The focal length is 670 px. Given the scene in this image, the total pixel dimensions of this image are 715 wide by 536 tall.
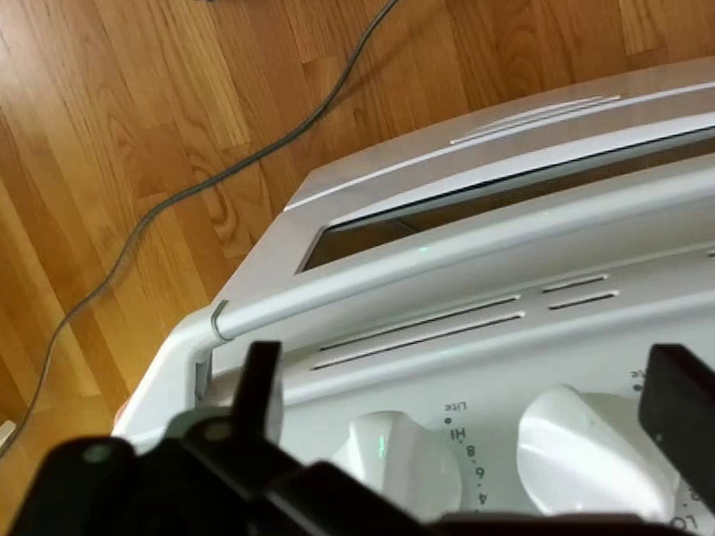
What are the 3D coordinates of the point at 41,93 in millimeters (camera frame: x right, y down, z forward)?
(-540, -298, 1142)

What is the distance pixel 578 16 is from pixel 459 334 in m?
0.821

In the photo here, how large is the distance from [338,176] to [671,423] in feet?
2.472

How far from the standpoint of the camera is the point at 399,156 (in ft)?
2.789

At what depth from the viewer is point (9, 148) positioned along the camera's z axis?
3.893ft

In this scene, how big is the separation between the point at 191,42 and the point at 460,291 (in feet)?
2.806

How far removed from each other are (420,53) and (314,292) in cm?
79.8

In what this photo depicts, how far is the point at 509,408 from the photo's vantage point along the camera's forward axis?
0.259 m

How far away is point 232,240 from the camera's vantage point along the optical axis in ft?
3.849

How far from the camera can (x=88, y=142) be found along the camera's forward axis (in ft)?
3.796

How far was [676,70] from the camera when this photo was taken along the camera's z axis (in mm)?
890

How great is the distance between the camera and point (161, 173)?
1.154 m

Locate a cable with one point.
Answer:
[145, 222]

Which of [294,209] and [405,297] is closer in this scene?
[405,297]

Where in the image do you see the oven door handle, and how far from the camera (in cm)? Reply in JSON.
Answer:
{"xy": [566, 228], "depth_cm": 29.7}

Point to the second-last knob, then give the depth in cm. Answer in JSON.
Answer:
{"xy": [593, 456], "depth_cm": 21.0}

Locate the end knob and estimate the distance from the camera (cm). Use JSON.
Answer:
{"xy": [406, 459], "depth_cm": 23.0}

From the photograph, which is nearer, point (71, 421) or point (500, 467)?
point (500, 467)

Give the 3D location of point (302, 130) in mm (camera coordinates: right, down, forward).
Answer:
(-90, -222, 1093)

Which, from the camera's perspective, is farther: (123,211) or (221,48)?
(123,211)

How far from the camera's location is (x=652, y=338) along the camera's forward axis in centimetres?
26.9
